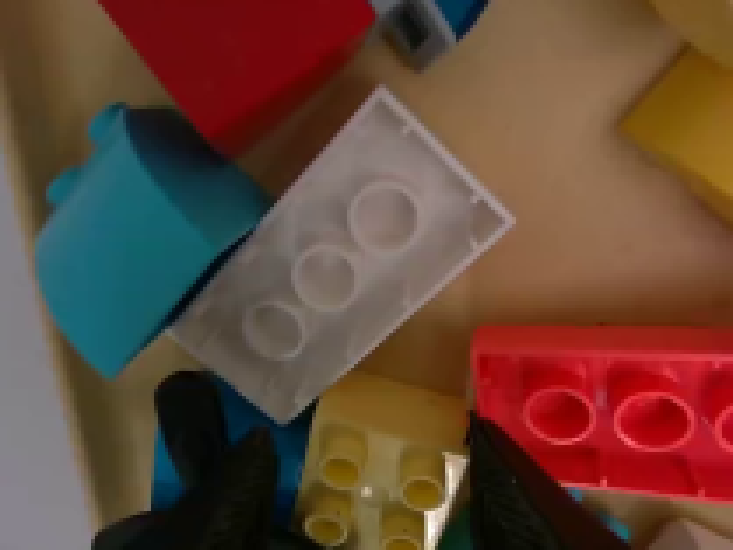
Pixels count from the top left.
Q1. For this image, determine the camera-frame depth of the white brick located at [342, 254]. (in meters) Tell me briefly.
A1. Its depth is about 0.085 m.

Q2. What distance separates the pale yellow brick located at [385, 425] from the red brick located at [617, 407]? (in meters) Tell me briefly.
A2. That's roughly 0.044 m.

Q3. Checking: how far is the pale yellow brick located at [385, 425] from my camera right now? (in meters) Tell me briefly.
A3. Looks like 0.095 m.

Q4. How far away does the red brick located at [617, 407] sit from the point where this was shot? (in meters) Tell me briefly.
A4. About 0.088 m from the camera.

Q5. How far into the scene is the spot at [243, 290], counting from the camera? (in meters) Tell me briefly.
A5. About 0.093 m from the camera.

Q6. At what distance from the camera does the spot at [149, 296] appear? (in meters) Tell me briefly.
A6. The depth is 0.075 m.

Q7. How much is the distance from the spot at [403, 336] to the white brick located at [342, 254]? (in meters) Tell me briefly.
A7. 0.030 m or so.

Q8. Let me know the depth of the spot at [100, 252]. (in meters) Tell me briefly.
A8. About 0.076 m.

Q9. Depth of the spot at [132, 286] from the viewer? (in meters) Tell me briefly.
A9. Around 0.076 m.

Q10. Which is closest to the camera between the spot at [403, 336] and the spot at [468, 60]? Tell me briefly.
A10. That would be the spot at [468, 60].

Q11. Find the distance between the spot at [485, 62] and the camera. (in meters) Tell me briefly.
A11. Roughly 0.085 m from the viewpoint.

